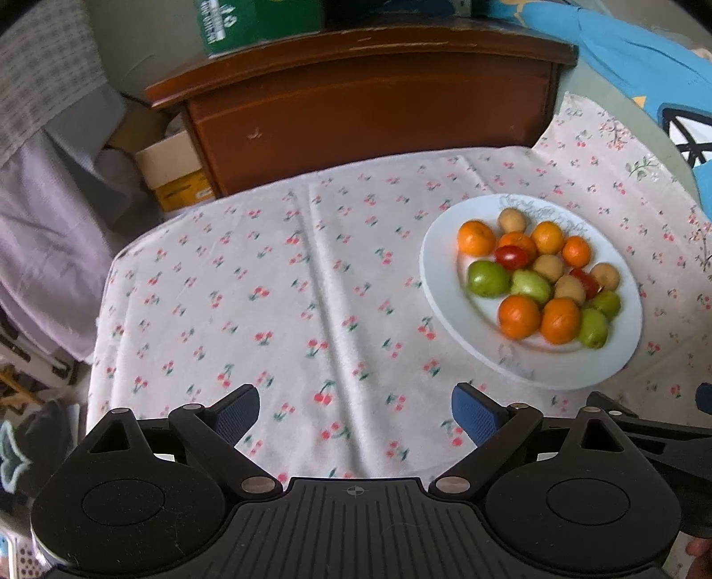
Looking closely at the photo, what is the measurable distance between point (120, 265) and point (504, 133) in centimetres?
50.0

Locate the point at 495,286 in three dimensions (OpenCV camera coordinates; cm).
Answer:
(9.9, -1.5, 22.2)

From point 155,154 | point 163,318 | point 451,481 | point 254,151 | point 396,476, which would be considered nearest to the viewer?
point 451,481

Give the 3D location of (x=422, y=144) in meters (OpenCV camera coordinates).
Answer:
(0.078, -0.196, 0.357)

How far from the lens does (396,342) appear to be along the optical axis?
231 mm

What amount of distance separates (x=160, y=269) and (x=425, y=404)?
28.6 cm

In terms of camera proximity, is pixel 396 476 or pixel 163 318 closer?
pixel 396 476

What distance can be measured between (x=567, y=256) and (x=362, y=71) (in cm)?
26.2

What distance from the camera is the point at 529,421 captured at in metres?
0.084

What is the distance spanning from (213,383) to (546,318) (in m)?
0.240

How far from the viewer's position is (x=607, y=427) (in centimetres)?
7.0

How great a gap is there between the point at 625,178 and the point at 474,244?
216 mm

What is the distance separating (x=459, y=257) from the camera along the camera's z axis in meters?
0.260

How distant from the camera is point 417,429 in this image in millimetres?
195

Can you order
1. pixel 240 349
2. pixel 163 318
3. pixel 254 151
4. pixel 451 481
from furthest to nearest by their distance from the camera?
pixel 254 151
pixel 163 318
pixel 240 349
pixel 451 481

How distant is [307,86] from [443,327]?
0.867 ft

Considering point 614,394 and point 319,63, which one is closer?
point 614,394

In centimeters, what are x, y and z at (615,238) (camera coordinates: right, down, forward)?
(27.7, -7.5, 27.1)

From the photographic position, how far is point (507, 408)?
99mm

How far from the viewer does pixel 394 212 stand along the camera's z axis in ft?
1.015

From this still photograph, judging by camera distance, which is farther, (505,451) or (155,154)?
(155,154)

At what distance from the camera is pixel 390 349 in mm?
228

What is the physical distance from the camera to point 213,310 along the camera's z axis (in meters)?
0.264
